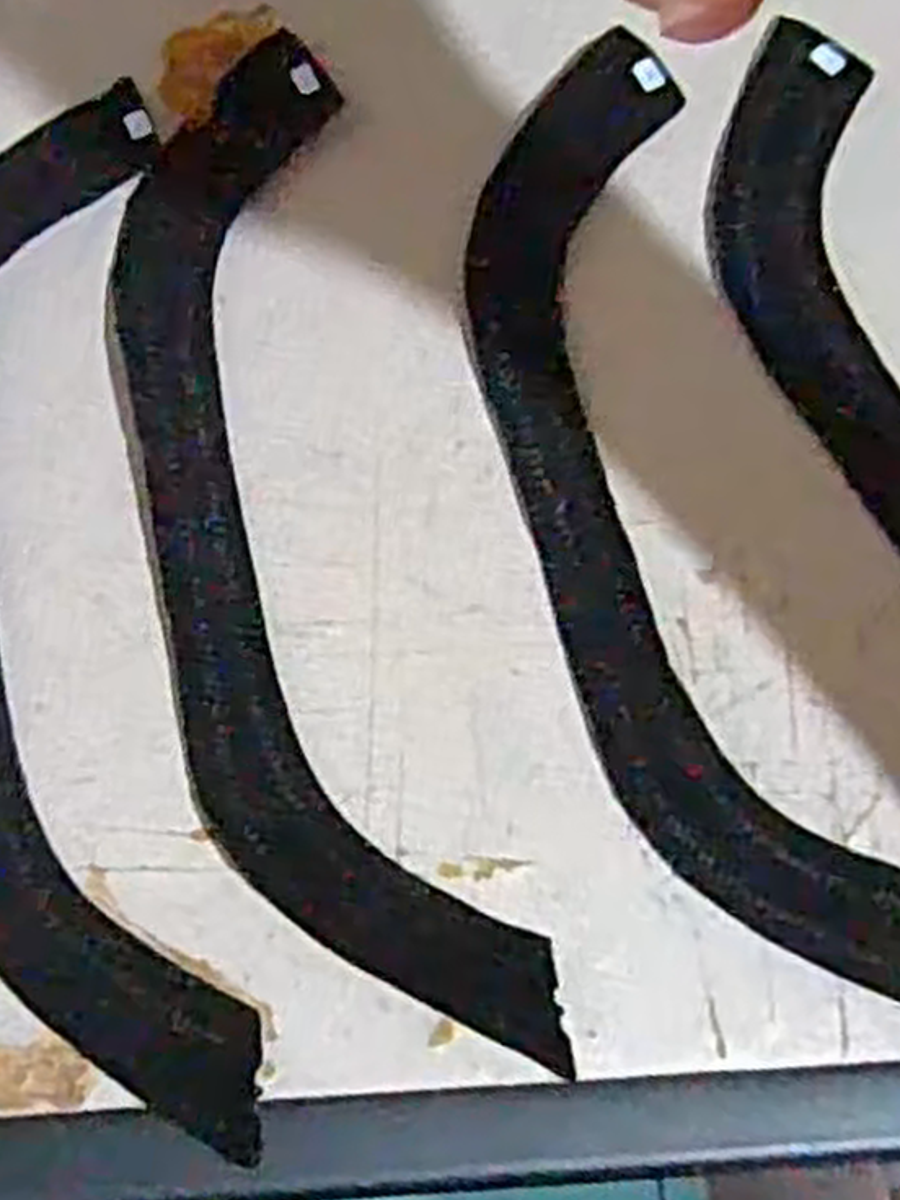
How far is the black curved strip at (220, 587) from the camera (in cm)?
27.4
